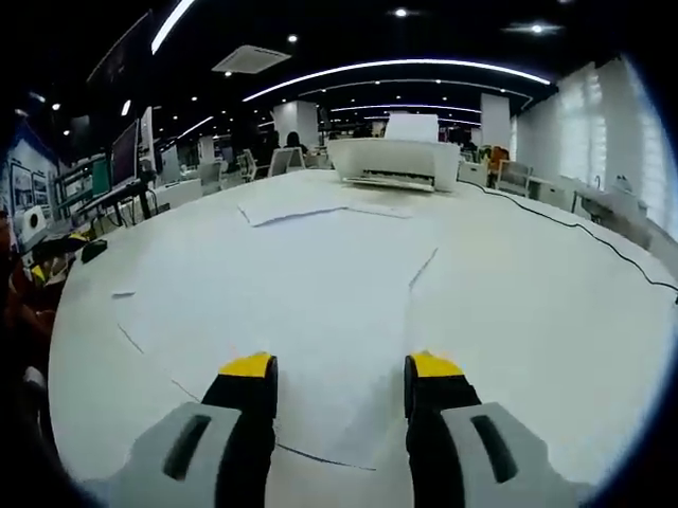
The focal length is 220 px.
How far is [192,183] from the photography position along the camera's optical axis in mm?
1692

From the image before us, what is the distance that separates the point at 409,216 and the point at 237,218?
1.089 ft

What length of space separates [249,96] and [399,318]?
5.922m

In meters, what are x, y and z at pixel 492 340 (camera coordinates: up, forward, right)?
(-0.062, 0.129, 0.113)

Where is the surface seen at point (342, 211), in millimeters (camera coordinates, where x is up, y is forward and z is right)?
(86, 411, 5)

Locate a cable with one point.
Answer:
[599,239]

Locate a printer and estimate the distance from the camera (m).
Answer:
(395, 164), 0.642 m

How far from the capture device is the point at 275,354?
136 millimetres

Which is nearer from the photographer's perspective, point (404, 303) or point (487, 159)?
point (404, 303)

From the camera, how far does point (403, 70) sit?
3.331 m

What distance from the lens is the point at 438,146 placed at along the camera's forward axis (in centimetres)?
50.4

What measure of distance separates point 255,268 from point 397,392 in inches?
7.58

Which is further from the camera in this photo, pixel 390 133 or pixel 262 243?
pixel 390 133

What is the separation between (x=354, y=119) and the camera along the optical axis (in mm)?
5307

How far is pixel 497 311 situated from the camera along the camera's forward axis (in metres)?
0.153

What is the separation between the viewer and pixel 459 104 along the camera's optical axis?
4373 mm

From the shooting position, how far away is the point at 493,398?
0.291 ft

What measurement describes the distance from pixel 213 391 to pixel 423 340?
131 millimetres
